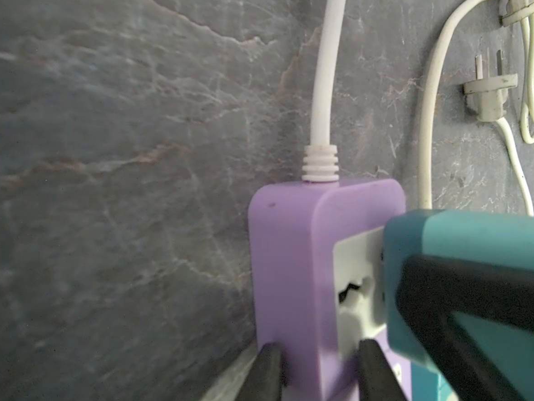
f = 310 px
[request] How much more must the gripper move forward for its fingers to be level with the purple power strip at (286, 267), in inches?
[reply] Approximately 0.4 in.
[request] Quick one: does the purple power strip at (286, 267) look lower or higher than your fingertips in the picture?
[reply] Higher.
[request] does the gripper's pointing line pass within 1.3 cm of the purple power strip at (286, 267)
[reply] no
